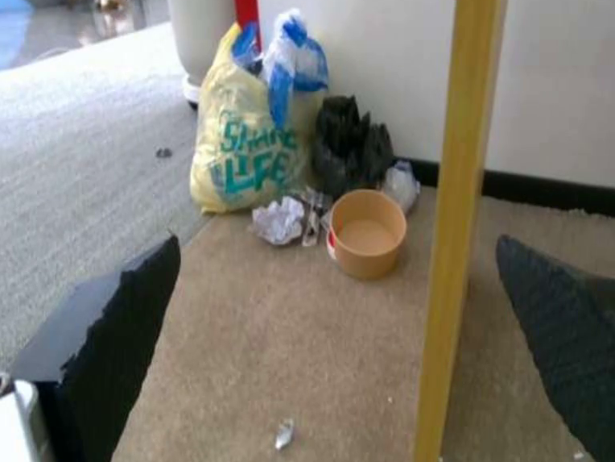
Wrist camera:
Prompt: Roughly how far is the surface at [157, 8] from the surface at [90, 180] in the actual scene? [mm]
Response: 3489 millimeters

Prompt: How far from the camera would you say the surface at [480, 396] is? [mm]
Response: 517 millimeters

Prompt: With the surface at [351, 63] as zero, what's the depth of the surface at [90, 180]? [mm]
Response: 213 millimeters

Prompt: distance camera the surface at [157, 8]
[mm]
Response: 4087 millimeters

